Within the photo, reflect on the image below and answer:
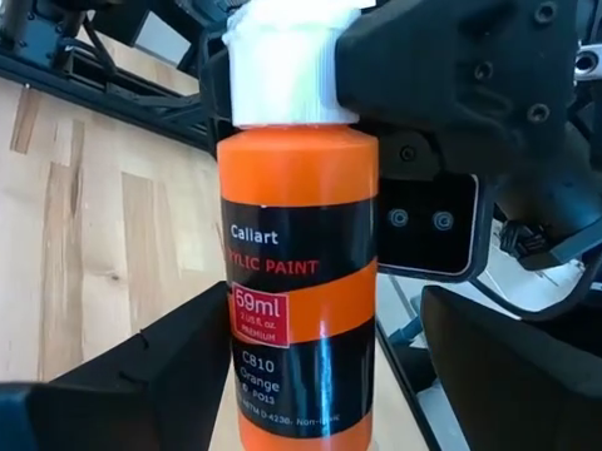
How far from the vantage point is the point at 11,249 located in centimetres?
25.9

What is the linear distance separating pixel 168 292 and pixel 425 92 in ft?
0.91

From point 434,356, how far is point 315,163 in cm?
5.7

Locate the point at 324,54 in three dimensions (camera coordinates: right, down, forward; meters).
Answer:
(0.004, -0.032, 0.077)

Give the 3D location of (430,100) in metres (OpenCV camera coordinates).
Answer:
(0.027, -0.026, 0.086)

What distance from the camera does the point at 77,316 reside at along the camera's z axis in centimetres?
25.7

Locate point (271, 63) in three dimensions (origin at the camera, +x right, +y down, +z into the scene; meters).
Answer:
(-0.006, -0.031, 0.077)

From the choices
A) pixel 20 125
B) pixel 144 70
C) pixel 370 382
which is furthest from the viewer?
pixel 144 70

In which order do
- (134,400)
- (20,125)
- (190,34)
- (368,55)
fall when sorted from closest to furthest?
(134,400) → (368,55) → (20,125) → (190,34)

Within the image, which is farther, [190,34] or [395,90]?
[190,34]

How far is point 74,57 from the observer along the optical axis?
15.80 inches

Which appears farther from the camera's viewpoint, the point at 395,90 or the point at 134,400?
the point at 395,90

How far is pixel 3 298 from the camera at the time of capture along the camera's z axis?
0.23 m

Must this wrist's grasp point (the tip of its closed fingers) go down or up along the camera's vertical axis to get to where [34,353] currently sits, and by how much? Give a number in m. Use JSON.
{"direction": "down", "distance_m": 0.054}

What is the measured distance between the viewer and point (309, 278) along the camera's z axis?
81 millimetres

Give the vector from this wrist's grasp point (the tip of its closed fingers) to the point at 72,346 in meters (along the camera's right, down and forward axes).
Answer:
(-0.148, 0.054, 0.134)

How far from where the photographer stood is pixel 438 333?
0.318 ft

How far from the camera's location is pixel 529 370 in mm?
66

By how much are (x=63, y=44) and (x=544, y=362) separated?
0.44 meters

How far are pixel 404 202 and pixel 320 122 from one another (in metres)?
0.08

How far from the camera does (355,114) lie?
81 millimetres

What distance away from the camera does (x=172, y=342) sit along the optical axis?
7.0 centimetres

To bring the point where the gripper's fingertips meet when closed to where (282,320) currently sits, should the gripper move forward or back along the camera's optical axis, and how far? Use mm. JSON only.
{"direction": "back", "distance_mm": 27}

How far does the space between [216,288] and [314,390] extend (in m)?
0.03

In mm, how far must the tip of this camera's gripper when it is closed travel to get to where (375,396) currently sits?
322

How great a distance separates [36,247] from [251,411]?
24.7cm
